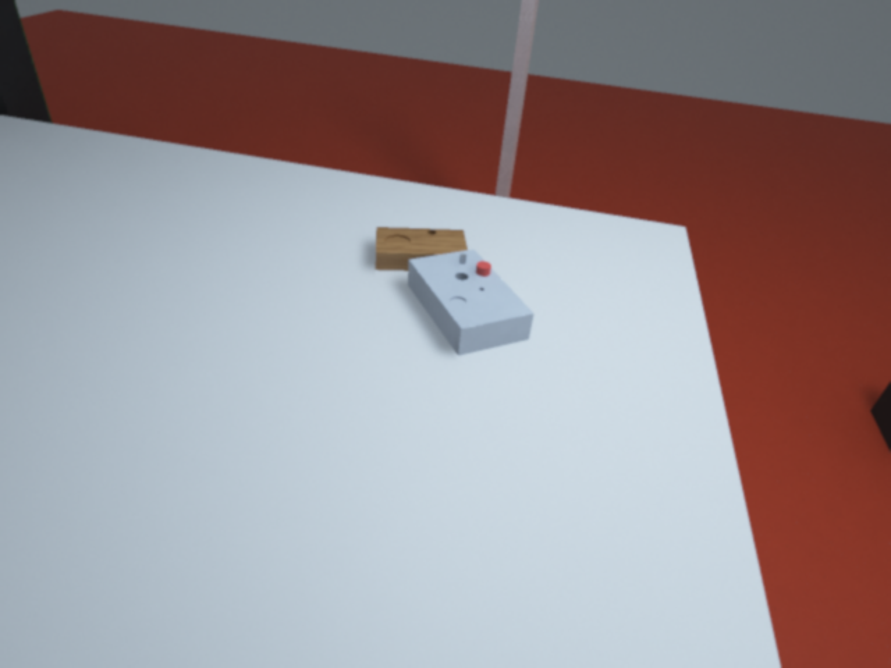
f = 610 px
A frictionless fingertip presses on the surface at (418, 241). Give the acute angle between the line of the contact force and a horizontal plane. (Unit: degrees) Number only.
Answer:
89
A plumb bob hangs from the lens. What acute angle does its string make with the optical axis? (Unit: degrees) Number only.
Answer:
53
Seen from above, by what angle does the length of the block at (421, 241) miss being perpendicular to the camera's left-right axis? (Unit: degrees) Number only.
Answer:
82
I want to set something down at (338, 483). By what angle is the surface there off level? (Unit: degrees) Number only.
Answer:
0
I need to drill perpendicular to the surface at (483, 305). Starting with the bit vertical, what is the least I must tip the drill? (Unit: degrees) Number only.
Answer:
0
